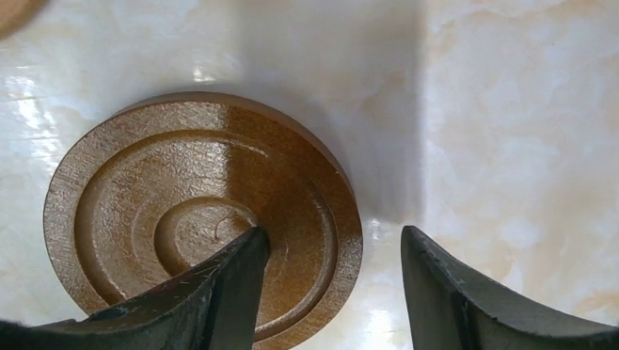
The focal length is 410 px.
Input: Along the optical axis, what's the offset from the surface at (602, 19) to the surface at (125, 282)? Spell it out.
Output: three centimetres
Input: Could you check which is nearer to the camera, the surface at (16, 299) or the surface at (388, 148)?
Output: the surface at (388, 148)
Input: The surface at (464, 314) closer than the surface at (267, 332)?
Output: yes
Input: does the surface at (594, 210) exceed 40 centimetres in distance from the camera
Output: no
